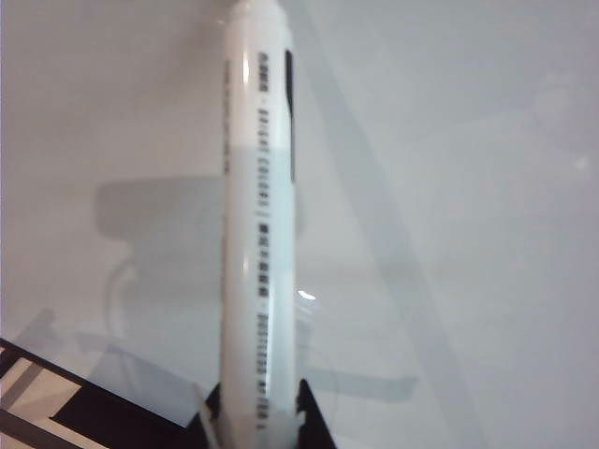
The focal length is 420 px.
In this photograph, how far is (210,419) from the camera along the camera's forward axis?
0.274 feet

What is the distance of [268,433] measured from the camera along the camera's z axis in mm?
81

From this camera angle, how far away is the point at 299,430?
0.081 metres

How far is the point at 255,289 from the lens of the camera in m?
0.085

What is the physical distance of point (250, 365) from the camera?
0.274ft

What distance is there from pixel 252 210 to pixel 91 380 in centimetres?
33.1

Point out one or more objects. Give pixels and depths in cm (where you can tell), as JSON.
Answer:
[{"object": "white marker pen", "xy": [257, 235], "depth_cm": 8.7}, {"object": "whiteboard", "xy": [468, 187]}]

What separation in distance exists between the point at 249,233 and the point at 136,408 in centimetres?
33.5

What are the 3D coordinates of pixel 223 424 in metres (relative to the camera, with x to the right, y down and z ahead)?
(-0.016, 0.038, 0.082)

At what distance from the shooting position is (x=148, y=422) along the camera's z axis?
1.161 ft

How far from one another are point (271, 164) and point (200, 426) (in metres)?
0.053

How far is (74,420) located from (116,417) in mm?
32

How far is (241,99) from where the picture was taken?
3.54 inches

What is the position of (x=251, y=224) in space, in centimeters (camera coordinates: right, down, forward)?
(-1.1, 0.0, 8.7)

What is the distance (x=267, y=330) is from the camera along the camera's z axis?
0.085 m
